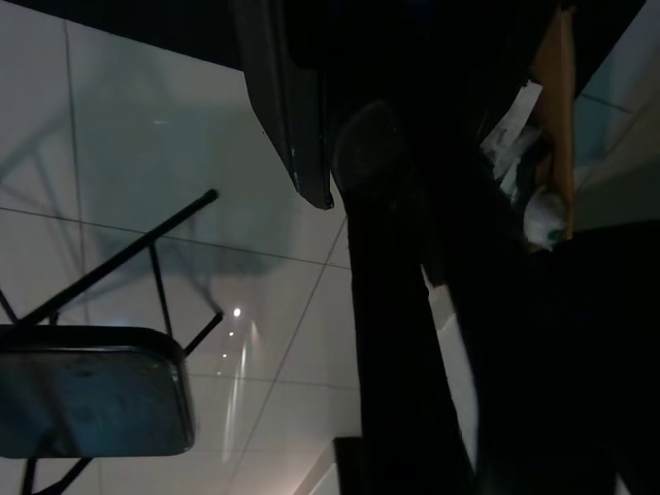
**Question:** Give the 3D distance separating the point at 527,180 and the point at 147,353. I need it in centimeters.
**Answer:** They're about 65.7 cm apart.

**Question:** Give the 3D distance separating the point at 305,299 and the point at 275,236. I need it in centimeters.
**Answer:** They're about 21.3 cm apart.

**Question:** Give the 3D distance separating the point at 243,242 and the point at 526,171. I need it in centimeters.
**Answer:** They're about 55.7 cm apart.

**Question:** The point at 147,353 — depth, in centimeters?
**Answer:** 52.5 cm from the camera.

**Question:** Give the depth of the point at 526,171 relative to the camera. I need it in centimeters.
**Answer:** The depth is 69.2 cm.

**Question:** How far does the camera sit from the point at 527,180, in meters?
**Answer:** Around 0.704 m.

